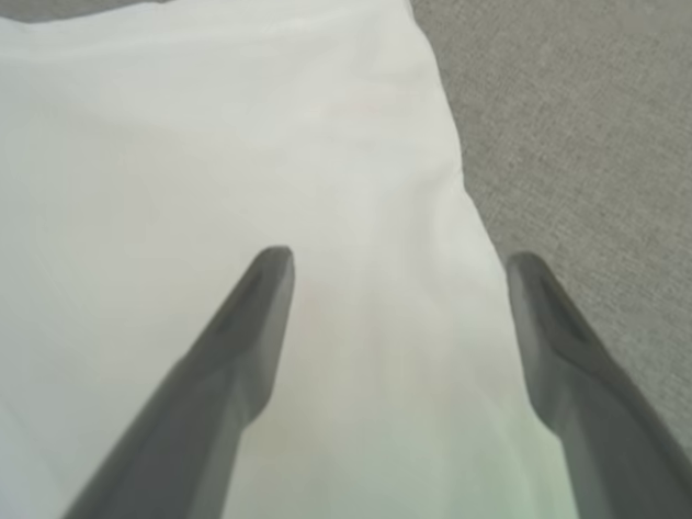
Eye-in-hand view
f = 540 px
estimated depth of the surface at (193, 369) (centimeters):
8
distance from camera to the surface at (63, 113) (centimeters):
16
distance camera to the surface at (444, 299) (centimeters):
14
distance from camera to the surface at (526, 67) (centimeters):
18
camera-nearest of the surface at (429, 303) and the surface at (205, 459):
surface at (205, 459)
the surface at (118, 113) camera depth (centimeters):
16
